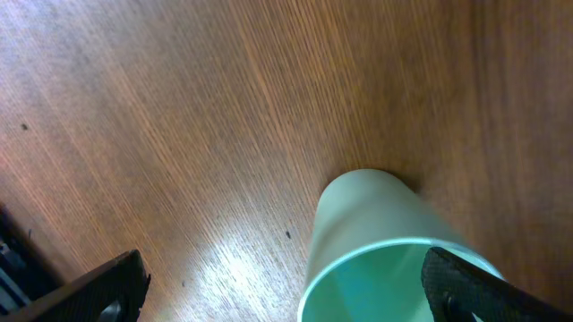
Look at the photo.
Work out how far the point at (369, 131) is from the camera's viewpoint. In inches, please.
6.5
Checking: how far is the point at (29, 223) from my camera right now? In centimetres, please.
21.2
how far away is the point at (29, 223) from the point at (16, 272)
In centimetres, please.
3.9
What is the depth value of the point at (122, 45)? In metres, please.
0.159
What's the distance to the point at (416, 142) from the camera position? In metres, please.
0.166
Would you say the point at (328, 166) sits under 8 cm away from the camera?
No
